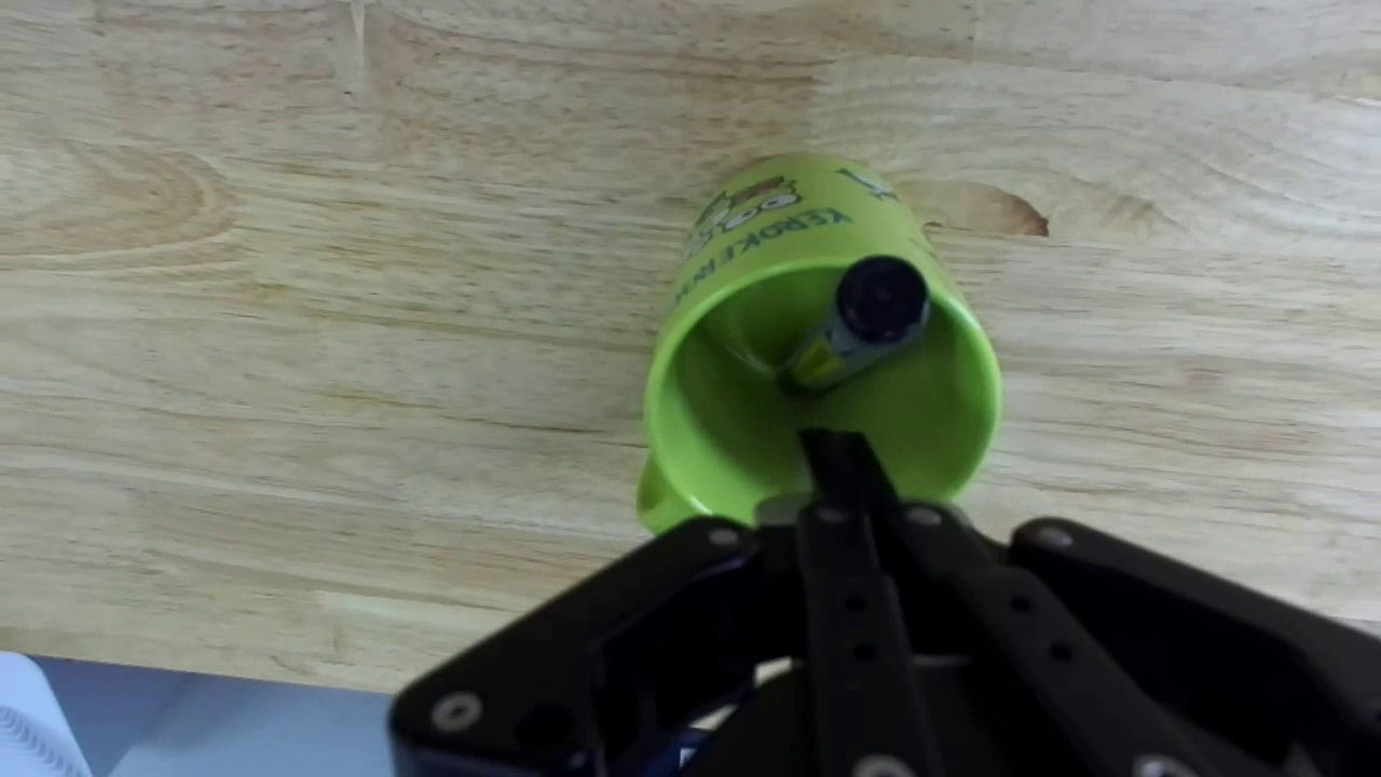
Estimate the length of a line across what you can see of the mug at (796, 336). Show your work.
Actual span ~ 7.3 cm
Edge pixels: (654, 350), (977, 320)
Apparent span = sqrt((977 - 654)**2 + (350 - 320)**2) = 324 px
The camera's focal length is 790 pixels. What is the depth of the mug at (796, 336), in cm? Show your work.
Depth = focal length * actual span / apparent span = 790 * 7.3 / 324 = 17.8 cm
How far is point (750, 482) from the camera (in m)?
0.228
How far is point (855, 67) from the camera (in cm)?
23.9
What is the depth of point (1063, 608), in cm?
9.7
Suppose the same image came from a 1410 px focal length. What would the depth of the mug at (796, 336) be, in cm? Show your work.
Depth = focal length * actual span / apparent span = 1410 * 7.3 / 324 = 31.8 cm
